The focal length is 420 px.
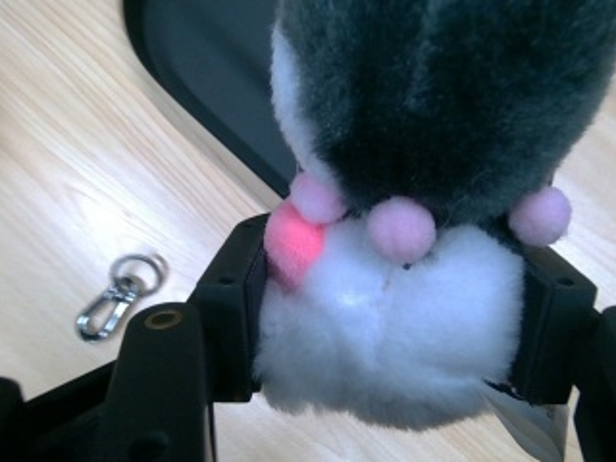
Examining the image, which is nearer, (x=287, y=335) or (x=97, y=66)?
(x=287, y=335)

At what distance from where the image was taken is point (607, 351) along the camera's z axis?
6.4 cm

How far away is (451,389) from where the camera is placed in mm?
82

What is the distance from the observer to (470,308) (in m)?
0.080

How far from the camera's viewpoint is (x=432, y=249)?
0.082 meters

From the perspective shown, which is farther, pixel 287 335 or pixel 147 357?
pixel 287 335

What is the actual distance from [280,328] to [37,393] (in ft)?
0.889

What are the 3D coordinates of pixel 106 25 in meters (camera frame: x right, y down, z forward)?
(-0.135, -0.139, 0.292)

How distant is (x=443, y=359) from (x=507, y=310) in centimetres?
1.6

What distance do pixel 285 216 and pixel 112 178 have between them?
23.2cm

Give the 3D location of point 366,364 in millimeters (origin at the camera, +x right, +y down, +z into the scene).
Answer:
(12, 27, 82)

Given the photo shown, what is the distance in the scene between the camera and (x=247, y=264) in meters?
0.085

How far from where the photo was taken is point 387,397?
83 mm

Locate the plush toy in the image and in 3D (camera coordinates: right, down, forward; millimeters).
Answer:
[387, 318], at (16, 17, 81)

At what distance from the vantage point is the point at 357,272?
8.4cm

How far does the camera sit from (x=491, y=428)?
258mm

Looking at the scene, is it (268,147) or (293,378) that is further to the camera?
(268,147)
